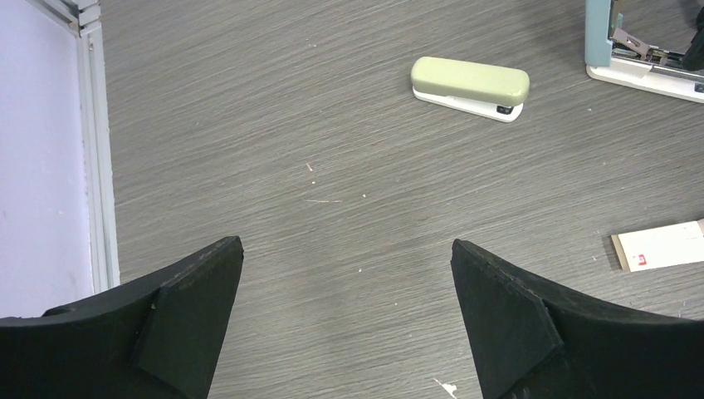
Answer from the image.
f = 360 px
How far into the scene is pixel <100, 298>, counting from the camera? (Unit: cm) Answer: 8.4
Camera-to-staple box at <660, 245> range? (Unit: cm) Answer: 27.9
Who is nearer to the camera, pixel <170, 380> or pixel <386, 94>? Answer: pixel <170, 380>
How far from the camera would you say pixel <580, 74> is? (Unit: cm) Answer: 33.8
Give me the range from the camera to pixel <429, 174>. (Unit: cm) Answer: 34.9
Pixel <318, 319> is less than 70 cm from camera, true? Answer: yep
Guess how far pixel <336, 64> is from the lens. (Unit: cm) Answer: 39.7
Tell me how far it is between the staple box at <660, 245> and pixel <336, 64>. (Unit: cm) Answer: 34.1
